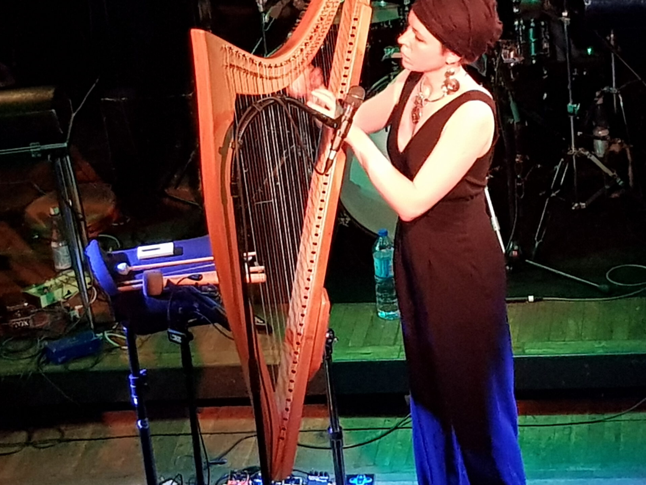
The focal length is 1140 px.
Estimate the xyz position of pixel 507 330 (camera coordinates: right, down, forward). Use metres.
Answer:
(0.53, 0.25, 3.26)

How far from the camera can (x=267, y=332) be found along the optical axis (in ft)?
10.1

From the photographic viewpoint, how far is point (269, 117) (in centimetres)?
313

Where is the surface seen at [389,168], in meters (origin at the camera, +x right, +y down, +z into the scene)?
(0.17, -0.19, 2.94)

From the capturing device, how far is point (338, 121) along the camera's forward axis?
2.67m

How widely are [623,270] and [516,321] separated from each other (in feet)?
2.41

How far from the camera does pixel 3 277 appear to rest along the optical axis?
5914 millimetres

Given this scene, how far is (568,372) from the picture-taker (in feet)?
14.8

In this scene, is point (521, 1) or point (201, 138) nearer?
point (201, 138)

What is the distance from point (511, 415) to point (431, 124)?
894mm

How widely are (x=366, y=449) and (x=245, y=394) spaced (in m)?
0.62

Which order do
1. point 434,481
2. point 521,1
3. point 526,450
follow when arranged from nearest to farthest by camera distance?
point 434,481, point 526,450, point 521,1

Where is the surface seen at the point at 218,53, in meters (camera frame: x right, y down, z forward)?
(-0.20, -0.36, 2.17)

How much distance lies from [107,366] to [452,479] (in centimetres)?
190

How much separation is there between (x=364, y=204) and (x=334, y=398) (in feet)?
6.89

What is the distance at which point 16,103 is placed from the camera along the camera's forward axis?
5.07 metres

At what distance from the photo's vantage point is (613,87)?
5.64 m

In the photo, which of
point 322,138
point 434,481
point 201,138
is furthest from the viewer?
point 434,481

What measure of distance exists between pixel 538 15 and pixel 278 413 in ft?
10.2

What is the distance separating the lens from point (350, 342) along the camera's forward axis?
481 centimetres

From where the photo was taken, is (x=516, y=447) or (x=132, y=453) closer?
(x=516, y=447)

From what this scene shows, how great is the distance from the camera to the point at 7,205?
6.59 m
